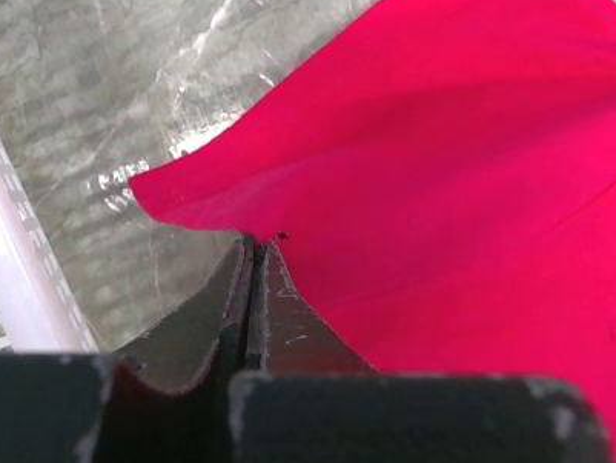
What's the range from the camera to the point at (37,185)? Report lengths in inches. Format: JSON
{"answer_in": 9.1}
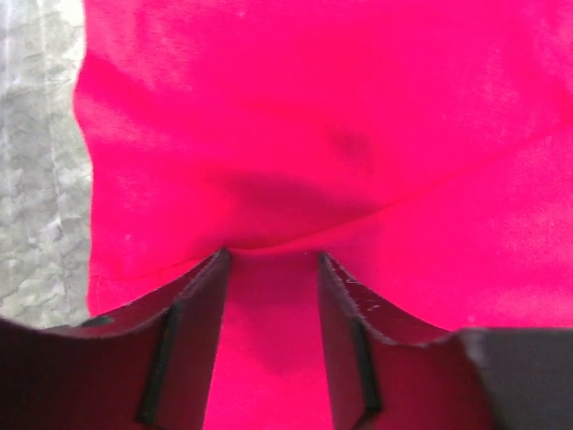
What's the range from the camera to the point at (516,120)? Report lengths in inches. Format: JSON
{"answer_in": 5.3}
